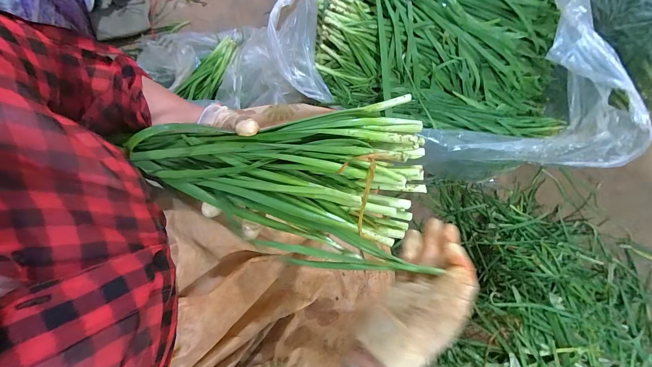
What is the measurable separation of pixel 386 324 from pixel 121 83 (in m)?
0.370

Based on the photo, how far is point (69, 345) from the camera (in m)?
0.169

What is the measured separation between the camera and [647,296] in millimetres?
899

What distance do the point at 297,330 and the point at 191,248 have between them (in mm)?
226

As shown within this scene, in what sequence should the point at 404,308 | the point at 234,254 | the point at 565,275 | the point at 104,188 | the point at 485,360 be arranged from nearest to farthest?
the point at 104,188 < the point at 404,308 < the point at 234,254 < the point at 485,360 < the point at 565,275

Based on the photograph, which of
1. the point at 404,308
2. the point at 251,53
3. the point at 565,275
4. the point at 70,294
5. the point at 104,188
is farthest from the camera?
the point at 565,275

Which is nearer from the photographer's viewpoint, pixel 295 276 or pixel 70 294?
pixel 70 294

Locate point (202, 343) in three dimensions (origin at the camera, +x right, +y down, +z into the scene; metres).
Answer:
(-0.129, 0.167, 0.309)

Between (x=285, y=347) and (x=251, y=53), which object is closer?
(x=285, y=347)

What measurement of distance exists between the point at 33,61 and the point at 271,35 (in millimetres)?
312

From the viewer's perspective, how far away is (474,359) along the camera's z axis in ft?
1.806

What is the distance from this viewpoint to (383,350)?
0.772 ft

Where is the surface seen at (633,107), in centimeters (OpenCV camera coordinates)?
(46.6, -11.5, 44.8)

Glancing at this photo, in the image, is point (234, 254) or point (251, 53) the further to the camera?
point (251, 53)

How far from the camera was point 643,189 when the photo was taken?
37.47 inches

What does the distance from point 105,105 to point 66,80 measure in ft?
0.126

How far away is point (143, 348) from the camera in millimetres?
202

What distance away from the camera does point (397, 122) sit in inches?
11.23

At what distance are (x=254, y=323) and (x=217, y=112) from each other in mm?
276

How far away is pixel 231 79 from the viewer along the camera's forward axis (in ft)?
2.383

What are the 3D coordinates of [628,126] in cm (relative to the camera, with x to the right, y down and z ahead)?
(51.4, -9.6, 50.4)

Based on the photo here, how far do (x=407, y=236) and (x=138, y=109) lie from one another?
323mm

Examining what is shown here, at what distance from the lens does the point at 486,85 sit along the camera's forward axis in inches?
22.77
